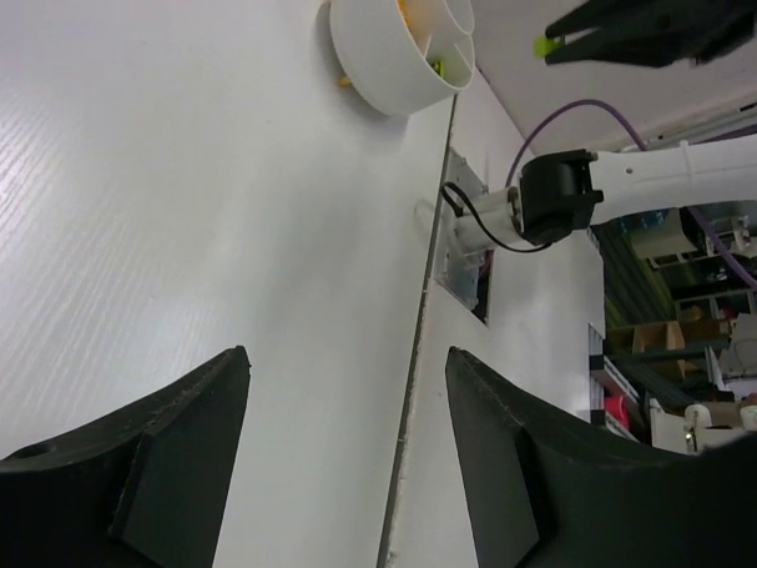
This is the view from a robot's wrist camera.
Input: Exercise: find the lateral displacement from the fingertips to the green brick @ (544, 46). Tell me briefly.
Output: About 12.8 cm to the right, I think.
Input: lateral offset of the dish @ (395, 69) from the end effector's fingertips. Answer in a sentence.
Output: It's 3.6 cm to the right.
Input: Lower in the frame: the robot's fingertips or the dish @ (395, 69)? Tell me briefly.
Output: In the frame, the robot's fingertips appear lower than the dish @ (395, 69).
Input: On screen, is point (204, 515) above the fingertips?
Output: No.
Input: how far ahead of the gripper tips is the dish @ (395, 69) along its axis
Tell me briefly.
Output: Estimated 37.7 cm.
